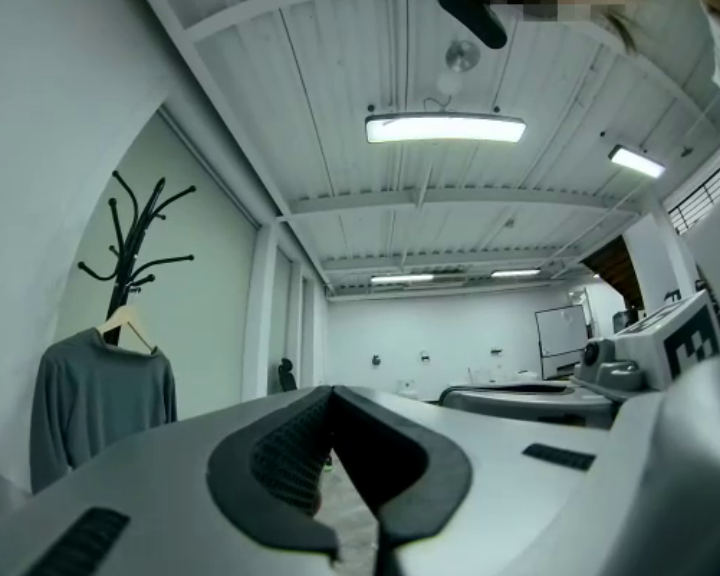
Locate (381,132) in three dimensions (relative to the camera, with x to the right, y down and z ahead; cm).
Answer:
(17.2, -104.6, 128.4)

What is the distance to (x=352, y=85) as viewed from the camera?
1187mm

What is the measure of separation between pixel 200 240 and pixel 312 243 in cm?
203.0

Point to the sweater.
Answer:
[101,404]

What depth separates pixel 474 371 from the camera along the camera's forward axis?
15.347 feet

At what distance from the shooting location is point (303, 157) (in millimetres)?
1773

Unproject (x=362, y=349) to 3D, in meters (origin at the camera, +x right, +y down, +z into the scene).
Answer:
(0.081, 1.415, 4.874)

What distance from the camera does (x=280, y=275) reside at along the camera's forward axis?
2806 mm

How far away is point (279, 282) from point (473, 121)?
8.649ft

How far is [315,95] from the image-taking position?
1225mm

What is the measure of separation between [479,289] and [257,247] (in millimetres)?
4832

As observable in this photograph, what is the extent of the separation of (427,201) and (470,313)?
374.2cm

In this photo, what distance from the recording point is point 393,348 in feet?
15.970

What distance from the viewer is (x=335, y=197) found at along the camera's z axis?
2.342 metres

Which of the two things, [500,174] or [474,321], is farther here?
[474,321]

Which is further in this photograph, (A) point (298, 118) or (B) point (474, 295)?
(B) point (474, 295)

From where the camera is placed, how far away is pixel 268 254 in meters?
2.131

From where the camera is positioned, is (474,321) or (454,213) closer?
(454,213)
